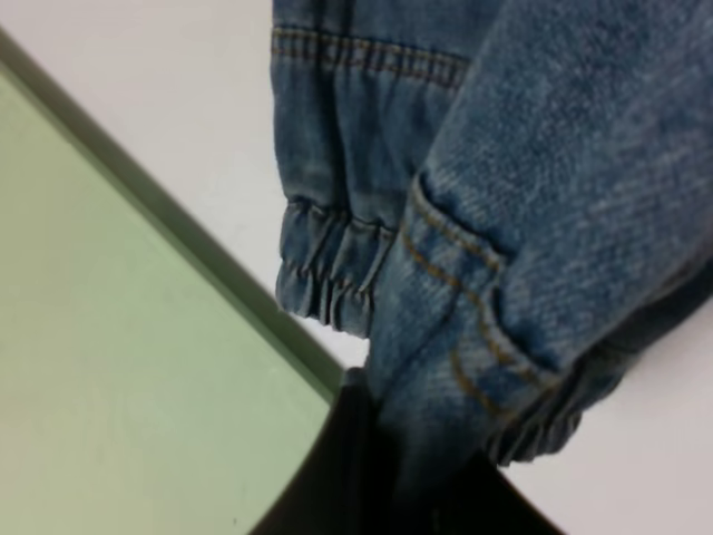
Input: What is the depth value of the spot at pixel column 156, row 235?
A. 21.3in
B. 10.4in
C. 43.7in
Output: B. 10.4in
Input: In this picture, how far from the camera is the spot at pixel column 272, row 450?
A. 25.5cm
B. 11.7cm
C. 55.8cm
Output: A. 25.5cm
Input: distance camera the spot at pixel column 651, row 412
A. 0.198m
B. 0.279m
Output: A. 0.198m
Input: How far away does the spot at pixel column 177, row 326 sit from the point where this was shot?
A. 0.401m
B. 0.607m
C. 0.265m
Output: C. 0.265m
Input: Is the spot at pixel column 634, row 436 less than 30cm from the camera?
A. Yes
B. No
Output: A. Yes
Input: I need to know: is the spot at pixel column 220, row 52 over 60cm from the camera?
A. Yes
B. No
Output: B. No
